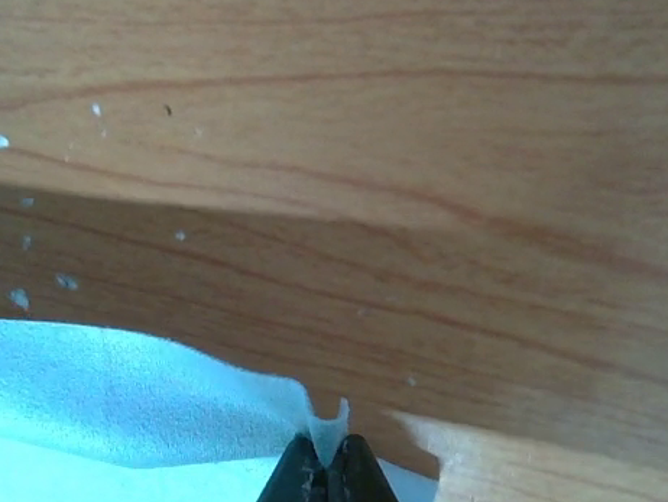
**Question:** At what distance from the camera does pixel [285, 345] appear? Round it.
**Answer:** 0.11 metres.

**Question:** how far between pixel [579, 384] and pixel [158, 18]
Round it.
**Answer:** 0.10 metres.

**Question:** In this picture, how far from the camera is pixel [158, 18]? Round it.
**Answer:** 0.10 metres.

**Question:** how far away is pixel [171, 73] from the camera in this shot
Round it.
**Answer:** 0.10 metres.

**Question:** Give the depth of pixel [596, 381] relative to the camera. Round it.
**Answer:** 0.10 metres.

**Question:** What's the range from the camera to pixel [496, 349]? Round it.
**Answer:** 0.10 metres.

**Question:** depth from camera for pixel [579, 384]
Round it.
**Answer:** 0.10 metres.

